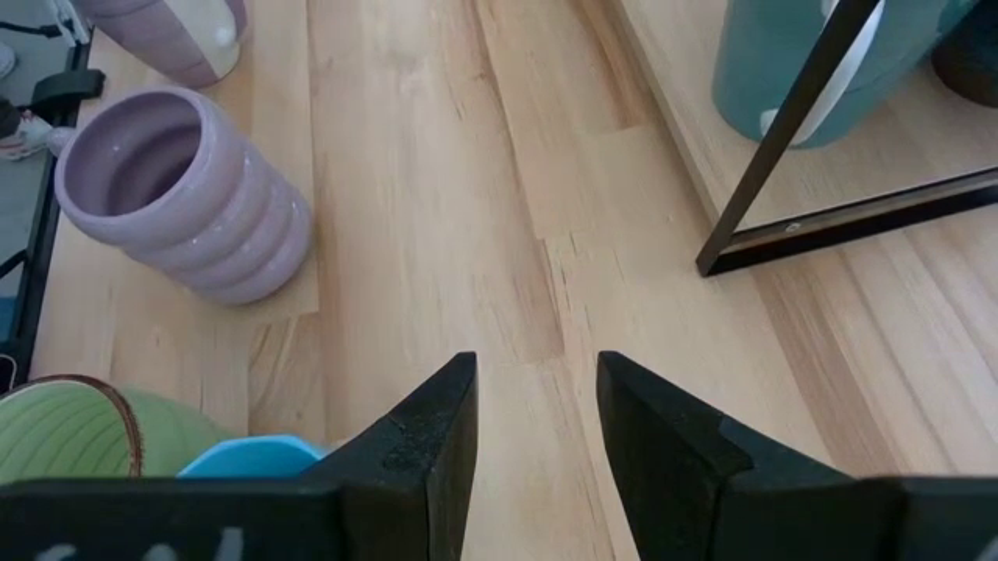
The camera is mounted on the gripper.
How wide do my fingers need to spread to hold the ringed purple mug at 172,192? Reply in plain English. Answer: The width across the ringed purple mug at 172,192 works out to 0.079 meters.
